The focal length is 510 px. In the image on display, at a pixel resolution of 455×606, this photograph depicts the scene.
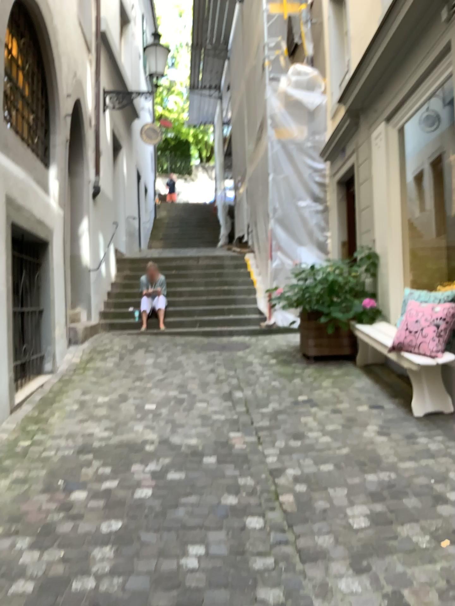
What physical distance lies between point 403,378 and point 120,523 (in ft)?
9.36

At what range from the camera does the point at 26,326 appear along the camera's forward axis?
457cm

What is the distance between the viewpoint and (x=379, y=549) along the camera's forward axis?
2160 millimetres

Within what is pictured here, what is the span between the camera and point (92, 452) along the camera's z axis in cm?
325

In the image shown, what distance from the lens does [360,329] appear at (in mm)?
4605

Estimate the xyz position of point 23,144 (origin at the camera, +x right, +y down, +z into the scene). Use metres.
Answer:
(-1.76, -1.35, 4.39)

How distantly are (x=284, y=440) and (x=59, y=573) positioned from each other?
1728 mm

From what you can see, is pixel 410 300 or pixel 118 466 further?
pixel 410 300

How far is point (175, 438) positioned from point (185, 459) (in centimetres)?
37

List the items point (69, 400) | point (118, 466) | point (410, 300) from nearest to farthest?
1. point (118, 466)
2. point (410, 300)
3. point (69, 400)

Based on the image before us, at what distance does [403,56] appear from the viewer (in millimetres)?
4281

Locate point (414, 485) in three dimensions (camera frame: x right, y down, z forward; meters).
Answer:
(0.97, 0.96, 2.65)

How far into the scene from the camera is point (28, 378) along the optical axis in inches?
179

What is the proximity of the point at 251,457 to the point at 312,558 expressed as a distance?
106cm

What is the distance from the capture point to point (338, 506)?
2512 mm

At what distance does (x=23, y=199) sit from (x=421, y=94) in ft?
11.3

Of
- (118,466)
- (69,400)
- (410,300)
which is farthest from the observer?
(69,400)

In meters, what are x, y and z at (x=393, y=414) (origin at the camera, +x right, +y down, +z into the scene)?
(1.19, 0.82, 3.69)

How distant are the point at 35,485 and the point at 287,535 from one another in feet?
4.63

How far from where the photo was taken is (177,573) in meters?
2.04

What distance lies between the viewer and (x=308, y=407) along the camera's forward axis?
4.04 m

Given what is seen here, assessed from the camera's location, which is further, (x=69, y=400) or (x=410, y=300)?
(x=69, y=400)
